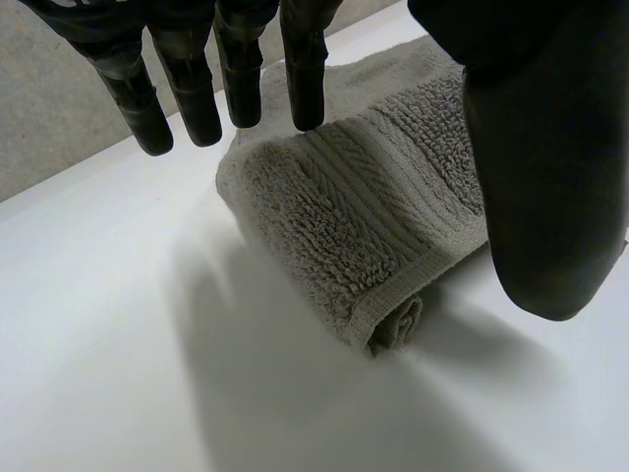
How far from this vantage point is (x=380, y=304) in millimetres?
97

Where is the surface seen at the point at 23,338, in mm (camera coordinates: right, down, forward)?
(-167, 57, 219)

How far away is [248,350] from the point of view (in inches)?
5.80

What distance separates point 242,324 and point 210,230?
98 millimetres

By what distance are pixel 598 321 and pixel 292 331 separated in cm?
9.6

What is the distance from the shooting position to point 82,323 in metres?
0.21

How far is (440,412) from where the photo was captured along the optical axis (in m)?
0.10

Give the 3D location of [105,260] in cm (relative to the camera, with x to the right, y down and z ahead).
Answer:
(-14.5, 1.4, 26.5)

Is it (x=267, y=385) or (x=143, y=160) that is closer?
(x=267, y=385)

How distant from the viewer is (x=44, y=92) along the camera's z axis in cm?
56.4

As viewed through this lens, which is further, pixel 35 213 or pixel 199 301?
pixel 35 213

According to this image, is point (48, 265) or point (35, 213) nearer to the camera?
point (48, 265)

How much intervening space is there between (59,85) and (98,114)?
0.06 meters

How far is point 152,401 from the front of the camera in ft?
0.48

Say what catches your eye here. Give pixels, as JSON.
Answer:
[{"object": "towel", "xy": [364, 217]}]

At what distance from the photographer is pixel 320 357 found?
13.0 centimetres

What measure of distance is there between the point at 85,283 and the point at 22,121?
47.2cm

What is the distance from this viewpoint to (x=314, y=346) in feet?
0.44
